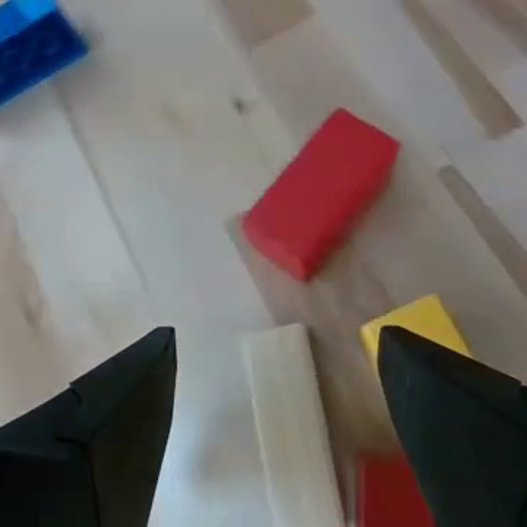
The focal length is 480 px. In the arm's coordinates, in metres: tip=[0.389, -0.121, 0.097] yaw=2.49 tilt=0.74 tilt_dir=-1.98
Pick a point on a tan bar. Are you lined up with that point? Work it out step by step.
Tan bar: at (283, 426)
Going straight down, the gripper lands at: (305, 391)
Gap right in the picture ≈ -0.009 m
Gap up in the picture ≈ -0.013 m
Picture right, in the arm's axes = (cos(yaw), sin(yaw)) = (cos(2.49), sin(2.49)) = (-0.795, 0.606)
Picture up, in the arm's axes = (-sin(yaw), cos(yaw)) = (-0.606, -0.795)
Move = gap right × picture right + gap up × picture up = -0.009 × (-0.795, 0.606) + (-0.013) × (-0.606, -0.795) = (0.015, 0.005) m
Target = tip + move = (0.389, -0.121) + (0.015, 0.005) = (0.404, -0.116) m
Distance to move = √(0.015² + 0.005²) = 0.016 m
Lined up (within 0.02 m)? 0.016 < 0.02, so yes
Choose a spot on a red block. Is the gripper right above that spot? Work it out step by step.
Red block: at (324, 192)
Going straight down, the gripper lands at: (305, 391)
Gap right in the picture ≈ 0.014 m
Gap up in the picture ≈ 0.067 m
Picture right, in the arm's axes = (cos(yaw), sin(yaw)) = (cos(2.49), sin(2.49)) = (-0.795, 0.606)
Picture up, in the arm's axes = (-sin(yaw), cos(yaw)) = (-0.606, -0.795)
Move = gap right × picture right + gap up × picture up = 0.014 × (-0.795, 0.606) + 0.067 × (-0.606, -0.795) = (-0.052, -0.045) m
Target = tip + move = (0.389, -0.121) + (-0.052, -0.045) = (0.337, -0.166) m
Distance to move = √((-0.052)² + (-0.045)²) = 0.069 m
Lined up (within 0.02 m)? 0.069 ≥ 0.02, so no
